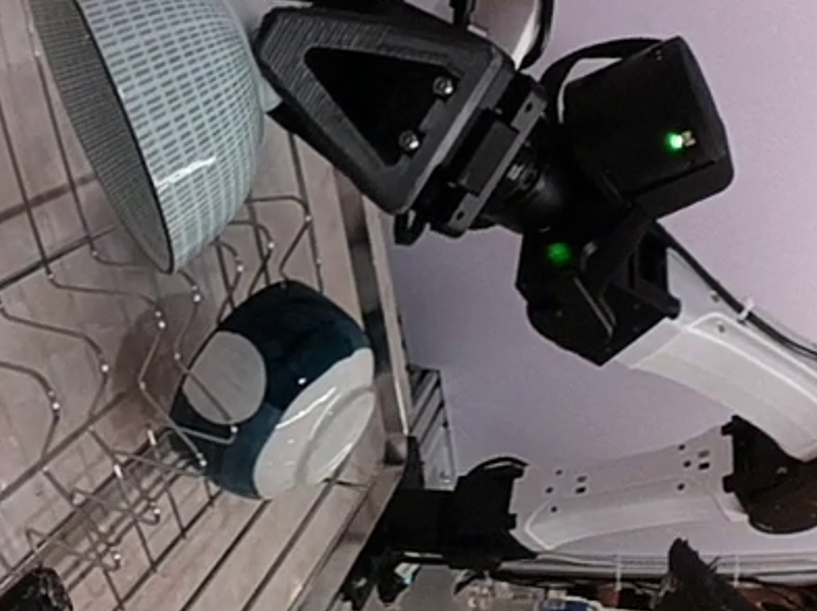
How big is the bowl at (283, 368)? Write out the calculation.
Physical size: about 10.4 cm
Opposite edges: (212, 479), (345, 312)
Size in pixels = sqrt((345 - 212)^2 + (479 - 312)^2) = 213 px
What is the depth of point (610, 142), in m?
0.297
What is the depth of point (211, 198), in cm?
19.5
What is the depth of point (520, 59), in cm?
26.8
